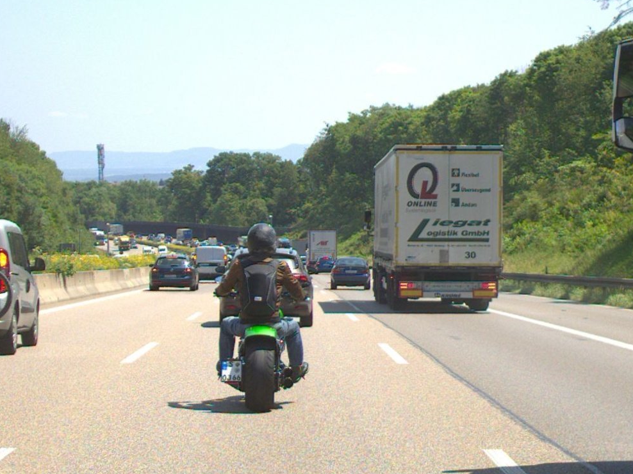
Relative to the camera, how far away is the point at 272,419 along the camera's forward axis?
18.2 m

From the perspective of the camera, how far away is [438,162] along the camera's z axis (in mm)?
51472

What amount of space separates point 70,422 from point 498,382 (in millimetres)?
7246

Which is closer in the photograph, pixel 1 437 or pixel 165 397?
pixel 1 437

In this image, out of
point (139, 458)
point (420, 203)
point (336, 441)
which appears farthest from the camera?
point (420, 203)

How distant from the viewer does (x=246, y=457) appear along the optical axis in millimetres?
15138

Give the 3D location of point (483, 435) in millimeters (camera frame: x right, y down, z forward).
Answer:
(1298, 1538, 17062)

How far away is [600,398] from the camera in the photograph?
21.3 metres

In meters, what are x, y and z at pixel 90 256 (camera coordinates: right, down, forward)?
(-6.72, 0.60, 65.38)

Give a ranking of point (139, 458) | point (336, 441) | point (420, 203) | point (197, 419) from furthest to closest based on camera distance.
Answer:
point (420, 203) → point (197, 419) → point (336, 441) → point (139, 458)

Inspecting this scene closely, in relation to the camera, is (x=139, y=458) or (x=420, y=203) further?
(x=420, y=203)

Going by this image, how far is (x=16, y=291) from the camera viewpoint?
27917mm

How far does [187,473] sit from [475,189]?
124 ft

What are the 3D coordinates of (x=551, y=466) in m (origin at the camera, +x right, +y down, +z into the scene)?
(1.58, 1.53, 14.73)

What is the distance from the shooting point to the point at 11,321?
2794 cm

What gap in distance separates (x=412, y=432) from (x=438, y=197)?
34.3 m

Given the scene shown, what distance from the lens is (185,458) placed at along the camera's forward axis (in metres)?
15.0

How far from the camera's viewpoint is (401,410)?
19.6 m

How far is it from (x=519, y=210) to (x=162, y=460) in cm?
3670

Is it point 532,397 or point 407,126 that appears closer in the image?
point 532,397

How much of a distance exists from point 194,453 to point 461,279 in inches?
1435

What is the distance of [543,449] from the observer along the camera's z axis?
52.3ft

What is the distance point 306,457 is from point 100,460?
142 cm
